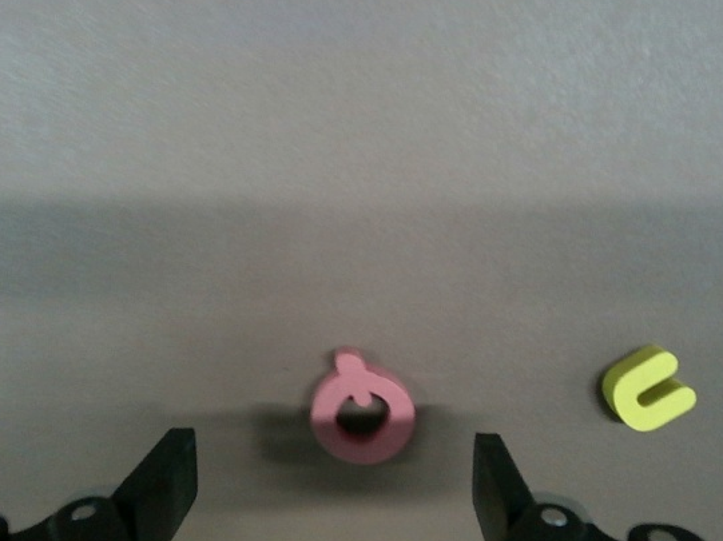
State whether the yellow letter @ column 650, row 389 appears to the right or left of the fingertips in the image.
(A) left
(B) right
B
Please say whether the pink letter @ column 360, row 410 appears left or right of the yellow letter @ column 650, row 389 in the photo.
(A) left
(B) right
A
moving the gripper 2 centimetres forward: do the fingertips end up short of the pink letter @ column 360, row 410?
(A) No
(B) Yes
A
